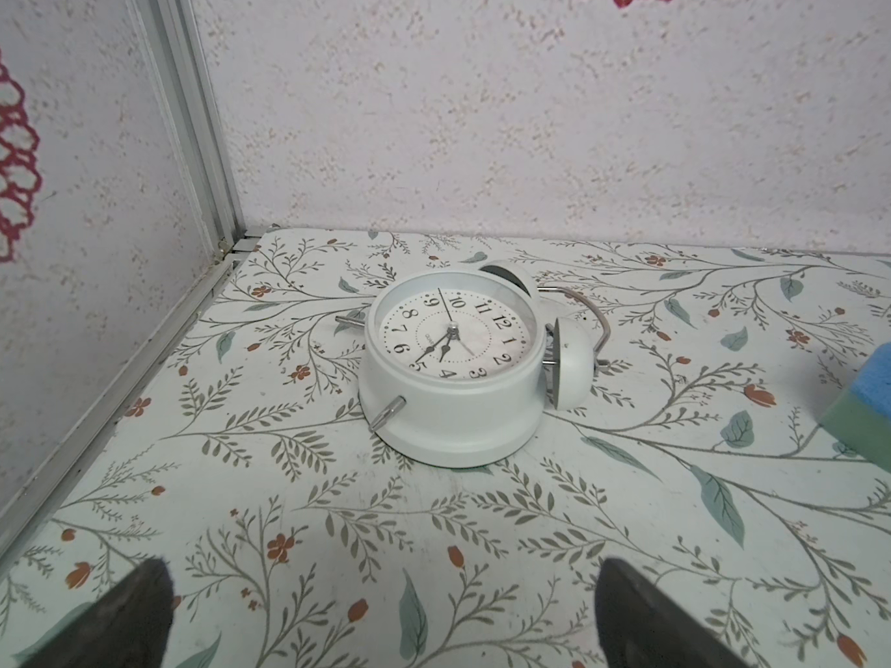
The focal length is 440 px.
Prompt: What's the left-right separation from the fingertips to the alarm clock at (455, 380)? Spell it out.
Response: four centimetres right

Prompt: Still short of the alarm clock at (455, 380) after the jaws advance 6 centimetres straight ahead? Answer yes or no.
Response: yes

